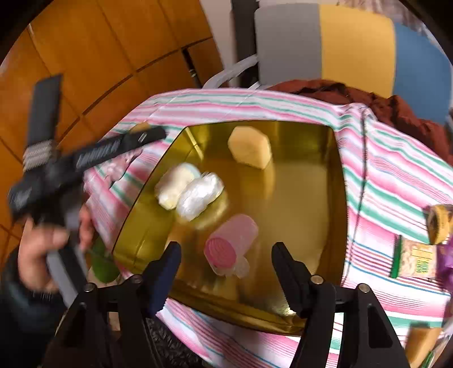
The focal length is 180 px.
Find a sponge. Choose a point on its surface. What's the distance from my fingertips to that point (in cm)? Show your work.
Where the fingertips would meet: at (226, 245), depth ≈ 12.9 cm
Sponge: at (250, 150), depth ≈ 24.2 cm
Forward = object depth − fingertip depth = 24.2 − 12.9 = 11.3 cm
Right of the fingertips ≈ 3.5 cm
Down from the fingertips ≈ -10.4 cm
Straight-line distance = √(forward² + right² + down²) = √(11.3² + 3.5² + (-10.4)²) = 15.8 cm
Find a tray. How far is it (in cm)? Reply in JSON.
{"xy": [283, 314], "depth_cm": 14.8}
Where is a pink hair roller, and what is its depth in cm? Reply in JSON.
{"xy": [230, 244], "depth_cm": 14.5}
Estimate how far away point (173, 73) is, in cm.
83.4
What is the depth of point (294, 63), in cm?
63.4
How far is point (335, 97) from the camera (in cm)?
41.6
